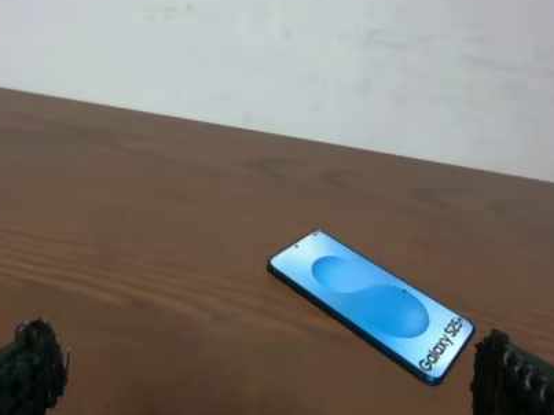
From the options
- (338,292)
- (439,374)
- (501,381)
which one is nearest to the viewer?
(501,381)

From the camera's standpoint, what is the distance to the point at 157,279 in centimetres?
34.3

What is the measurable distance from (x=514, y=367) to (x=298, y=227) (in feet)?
1.15

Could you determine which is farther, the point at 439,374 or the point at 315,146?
the point at 315,146

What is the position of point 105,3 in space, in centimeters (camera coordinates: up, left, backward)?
(25.2, 21.2, -54.2)

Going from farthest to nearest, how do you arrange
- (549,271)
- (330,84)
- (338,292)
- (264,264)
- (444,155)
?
(444,155) → (330,84) → (549,271) → (264,264) → (338,292)

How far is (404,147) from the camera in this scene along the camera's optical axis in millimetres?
621

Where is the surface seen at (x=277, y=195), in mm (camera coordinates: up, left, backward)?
(12, 0, -478)

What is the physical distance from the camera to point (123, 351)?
0.924ft

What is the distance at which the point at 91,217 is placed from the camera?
39.3cm

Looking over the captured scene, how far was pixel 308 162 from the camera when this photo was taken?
558mm

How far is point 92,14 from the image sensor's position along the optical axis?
1.802 ft

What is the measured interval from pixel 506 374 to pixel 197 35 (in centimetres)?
55.2

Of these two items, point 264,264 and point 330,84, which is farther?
point 330,84

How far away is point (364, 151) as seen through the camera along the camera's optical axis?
0.61m

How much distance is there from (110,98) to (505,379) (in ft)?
2.02

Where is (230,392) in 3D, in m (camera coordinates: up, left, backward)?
(-0.113, 0.029, -0.271)

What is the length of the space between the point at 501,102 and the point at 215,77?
14.69 inches

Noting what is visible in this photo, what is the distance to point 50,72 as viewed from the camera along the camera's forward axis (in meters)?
0.59

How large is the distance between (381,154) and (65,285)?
1.431ft

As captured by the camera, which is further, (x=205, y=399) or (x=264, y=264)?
(x=264, y=264)

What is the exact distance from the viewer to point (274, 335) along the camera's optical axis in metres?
0.31
